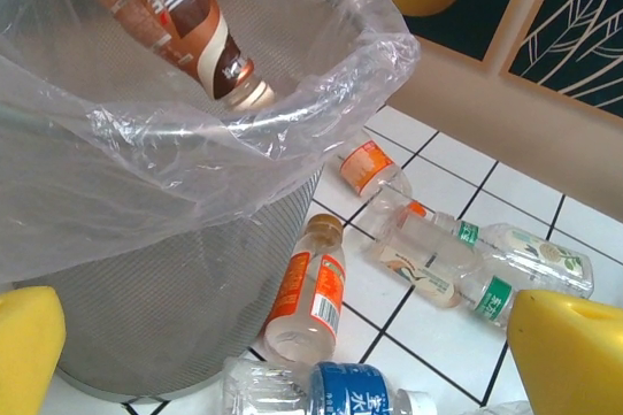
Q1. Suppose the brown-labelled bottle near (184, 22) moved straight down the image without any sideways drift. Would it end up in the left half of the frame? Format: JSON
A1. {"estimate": "yes"}

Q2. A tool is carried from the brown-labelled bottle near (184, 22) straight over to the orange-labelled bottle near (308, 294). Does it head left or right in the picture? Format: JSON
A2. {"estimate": "right"}

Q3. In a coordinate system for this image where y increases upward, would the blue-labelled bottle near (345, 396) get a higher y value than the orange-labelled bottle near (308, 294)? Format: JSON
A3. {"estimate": "no"}

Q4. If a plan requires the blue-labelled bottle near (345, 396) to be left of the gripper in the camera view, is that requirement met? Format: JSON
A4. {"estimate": "no"}

